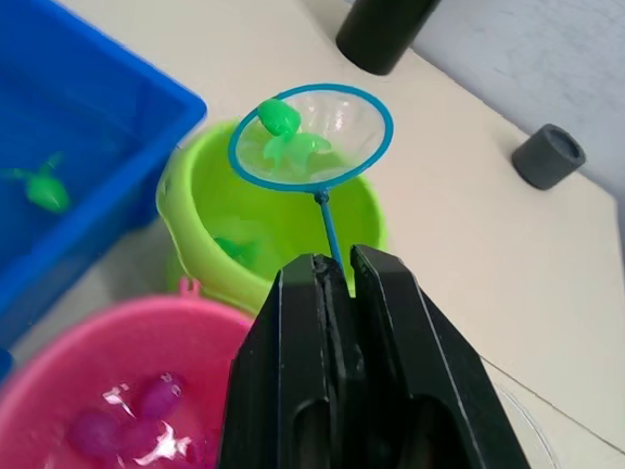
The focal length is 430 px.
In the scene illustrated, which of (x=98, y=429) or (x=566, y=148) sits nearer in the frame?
(x=98, y=429)

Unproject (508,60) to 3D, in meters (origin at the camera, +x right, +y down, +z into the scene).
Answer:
(0.267, -0.238, 0.578)

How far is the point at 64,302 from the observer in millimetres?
218

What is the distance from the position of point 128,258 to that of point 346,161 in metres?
0.137

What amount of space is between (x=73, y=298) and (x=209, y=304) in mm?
93

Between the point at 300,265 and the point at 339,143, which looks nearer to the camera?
the point at 300,265

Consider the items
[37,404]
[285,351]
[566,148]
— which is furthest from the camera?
[566,148]

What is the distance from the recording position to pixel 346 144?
0.209m

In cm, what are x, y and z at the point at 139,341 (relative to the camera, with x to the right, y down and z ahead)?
(-7.1, 4.4, 17.4)

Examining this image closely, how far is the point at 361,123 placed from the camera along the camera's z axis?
0.210 metres

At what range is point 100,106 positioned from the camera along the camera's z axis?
252mm

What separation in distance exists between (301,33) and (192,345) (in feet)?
1.361

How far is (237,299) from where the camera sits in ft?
0.605

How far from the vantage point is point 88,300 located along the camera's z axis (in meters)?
0.224

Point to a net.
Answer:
(313, 136)

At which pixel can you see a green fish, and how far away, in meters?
(288, 134), 0.215 meters

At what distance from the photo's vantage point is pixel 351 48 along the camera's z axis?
0.494 m

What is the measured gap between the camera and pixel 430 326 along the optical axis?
6.4 cm

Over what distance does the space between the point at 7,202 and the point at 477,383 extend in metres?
0.252
